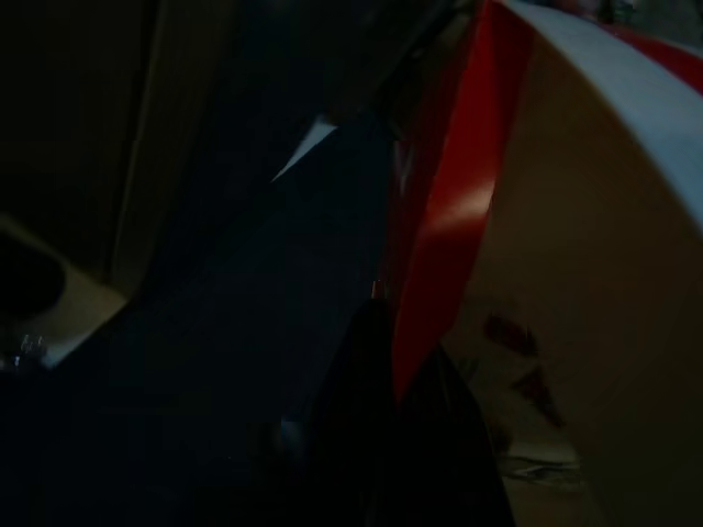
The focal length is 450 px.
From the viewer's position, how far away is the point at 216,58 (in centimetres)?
31.6

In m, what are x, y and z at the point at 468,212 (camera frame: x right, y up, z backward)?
(0.017, 0.007, -0.068)

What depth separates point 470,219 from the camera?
69 mm

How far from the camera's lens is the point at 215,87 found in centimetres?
34.1

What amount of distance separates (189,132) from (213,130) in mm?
26

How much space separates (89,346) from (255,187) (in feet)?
1.202

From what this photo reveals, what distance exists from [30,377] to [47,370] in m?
0.021

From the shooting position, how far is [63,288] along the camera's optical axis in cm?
69.2

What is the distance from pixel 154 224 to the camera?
0.508m

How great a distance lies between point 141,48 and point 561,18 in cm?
35.3

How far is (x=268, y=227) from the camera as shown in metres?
0.903

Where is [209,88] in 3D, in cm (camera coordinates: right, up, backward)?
(-11.0, 13.1, -34.0)

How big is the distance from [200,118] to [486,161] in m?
0.349

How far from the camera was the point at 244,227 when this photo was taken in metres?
0.879

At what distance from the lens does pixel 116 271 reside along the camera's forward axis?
0.652 metres

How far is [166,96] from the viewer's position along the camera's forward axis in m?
0.361

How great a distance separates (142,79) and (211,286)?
1.626 ft

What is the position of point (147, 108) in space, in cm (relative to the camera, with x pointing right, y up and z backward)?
(-17.5, 13.0, -37.9)
